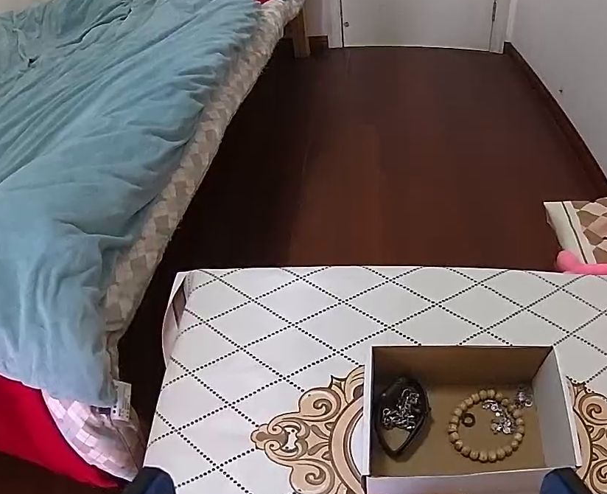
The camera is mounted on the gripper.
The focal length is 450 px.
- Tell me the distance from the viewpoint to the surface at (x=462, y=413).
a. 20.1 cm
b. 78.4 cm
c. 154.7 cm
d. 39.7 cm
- d
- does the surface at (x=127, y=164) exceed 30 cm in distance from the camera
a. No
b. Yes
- b
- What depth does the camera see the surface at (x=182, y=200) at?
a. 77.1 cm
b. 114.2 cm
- a
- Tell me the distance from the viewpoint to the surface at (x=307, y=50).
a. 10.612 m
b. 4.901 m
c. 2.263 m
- c
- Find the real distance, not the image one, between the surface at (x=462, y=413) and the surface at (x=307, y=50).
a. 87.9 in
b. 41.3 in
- a
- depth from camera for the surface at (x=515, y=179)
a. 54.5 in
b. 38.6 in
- a
